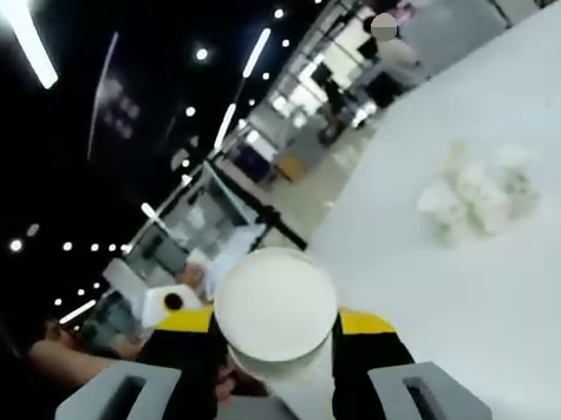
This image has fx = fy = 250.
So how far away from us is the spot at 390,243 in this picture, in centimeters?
About 44.6cm.
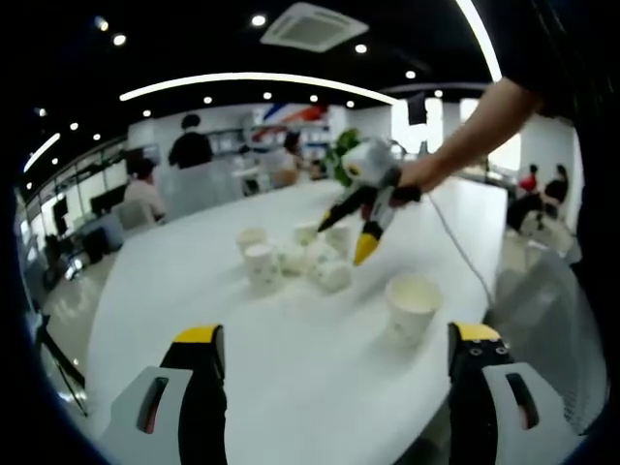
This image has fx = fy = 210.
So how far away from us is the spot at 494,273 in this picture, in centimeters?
About 35.9cm.
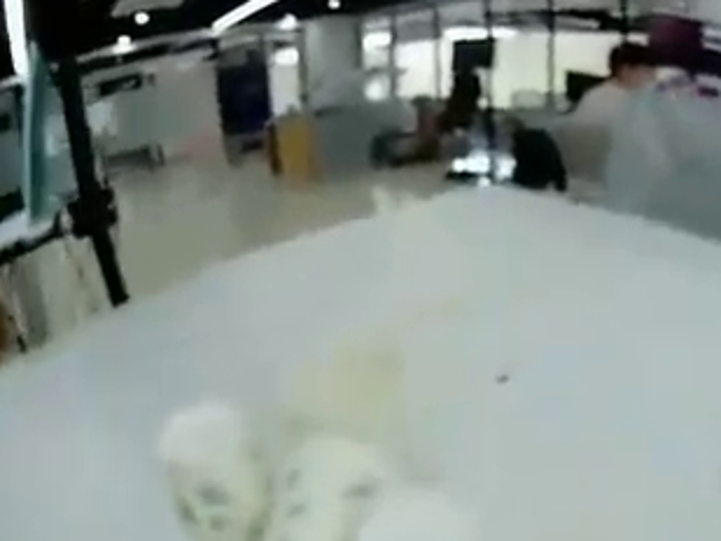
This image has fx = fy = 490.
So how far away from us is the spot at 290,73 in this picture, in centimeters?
About 503.4cm.
